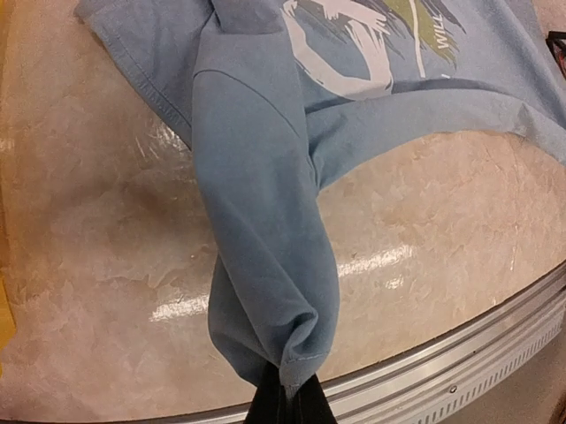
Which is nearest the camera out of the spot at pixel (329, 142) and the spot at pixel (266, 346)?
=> The spot at pixel (266, 346)
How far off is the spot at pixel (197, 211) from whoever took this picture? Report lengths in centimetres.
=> 20.2 cm
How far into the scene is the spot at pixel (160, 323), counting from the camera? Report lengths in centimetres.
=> 20.2 cm
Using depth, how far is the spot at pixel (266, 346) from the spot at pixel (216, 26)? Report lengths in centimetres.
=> 19.6 cm
